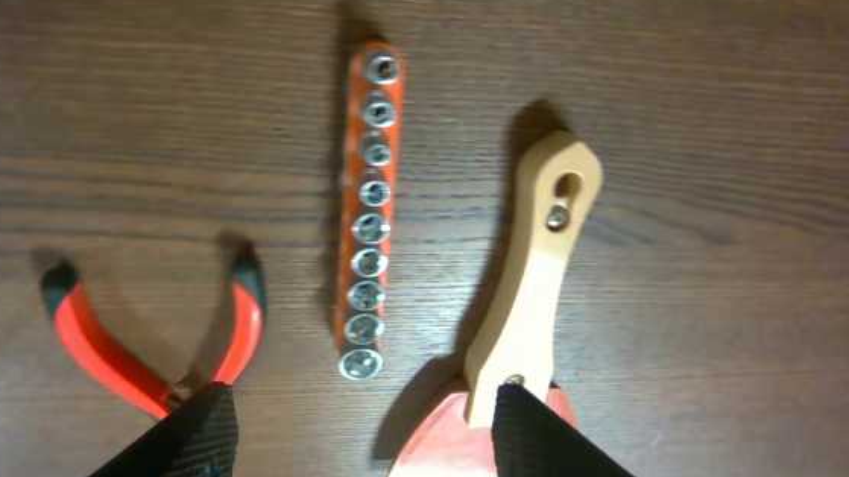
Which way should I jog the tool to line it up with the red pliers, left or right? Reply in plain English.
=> The answer is left.
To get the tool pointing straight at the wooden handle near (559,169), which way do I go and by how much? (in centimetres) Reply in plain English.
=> Roughly 6.8 cm right and 1.9 cm up.
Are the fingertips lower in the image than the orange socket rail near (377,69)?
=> Yes.
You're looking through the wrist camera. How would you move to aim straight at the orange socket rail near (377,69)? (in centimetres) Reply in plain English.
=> 0.4 cm right and 5.2 cm up.
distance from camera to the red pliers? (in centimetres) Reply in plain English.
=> Estimated at 18.1 cm.
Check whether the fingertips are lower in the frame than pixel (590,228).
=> Yes.
